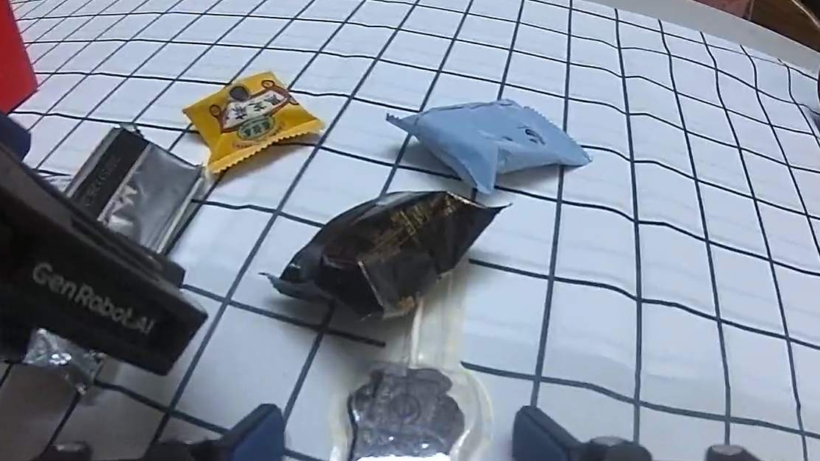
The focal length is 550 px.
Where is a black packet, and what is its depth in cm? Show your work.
Position in the image: (377, 256)
Edge pixels: (353, 208), (425, 290)
Span in pixels = sqrt((425 - 353)^2 + (290 - 208)^2) = 109 px
Physical span ≈ 3.6 cm
Distance = focal length * physical span / span in pixels = 550 * 3.6 / 109 = 18.2 cm
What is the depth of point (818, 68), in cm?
38.5
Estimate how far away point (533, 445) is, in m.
0.12
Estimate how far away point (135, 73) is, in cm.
30.3
